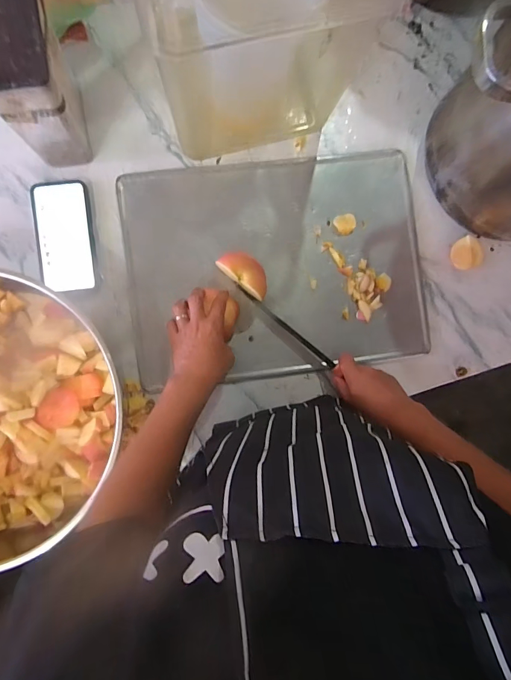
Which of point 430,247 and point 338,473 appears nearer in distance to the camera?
point 338,473

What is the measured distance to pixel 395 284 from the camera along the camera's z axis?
616 millimetres

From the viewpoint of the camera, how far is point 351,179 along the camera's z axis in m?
0.626

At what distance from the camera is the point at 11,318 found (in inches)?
21.80

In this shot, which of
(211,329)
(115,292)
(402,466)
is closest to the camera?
(402,466)

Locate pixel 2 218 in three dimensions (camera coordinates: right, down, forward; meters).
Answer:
(-0.376, -0.180, 0.575)

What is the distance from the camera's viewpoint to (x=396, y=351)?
24.27 inches

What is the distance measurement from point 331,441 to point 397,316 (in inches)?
14.31

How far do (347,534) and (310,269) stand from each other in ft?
1.420

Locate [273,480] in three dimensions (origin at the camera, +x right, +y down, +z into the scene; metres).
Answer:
(0.013, 0.103, 0.284)

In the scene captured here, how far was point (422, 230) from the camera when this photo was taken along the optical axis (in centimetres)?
62.3

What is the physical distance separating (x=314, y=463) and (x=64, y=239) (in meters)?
0.496

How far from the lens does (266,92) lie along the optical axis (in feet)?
1.797

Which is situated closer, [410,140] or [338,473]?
[338,473]

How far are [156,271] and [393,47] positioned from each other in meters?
0.526

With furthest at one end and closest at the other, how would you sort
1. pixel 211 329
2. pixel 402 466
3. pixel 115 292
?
pixel 115 292 → pixel 211 329 → pixel 402 466

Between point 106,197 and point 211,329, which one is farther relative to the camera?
point 106,197

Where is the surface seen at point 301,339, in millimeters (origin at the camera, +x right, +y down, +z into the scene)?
(71, 0, 598)

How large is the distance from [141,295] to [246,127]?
29.6 centimetres

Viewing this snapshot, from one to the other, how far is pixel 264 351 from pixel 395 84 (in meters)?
0.480

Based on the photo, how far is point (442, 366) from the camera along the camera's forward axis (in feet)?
2.056

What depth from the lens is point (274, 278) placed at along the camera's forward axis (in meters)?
0.603

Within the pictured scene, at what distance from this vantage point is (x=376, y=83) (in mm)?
621
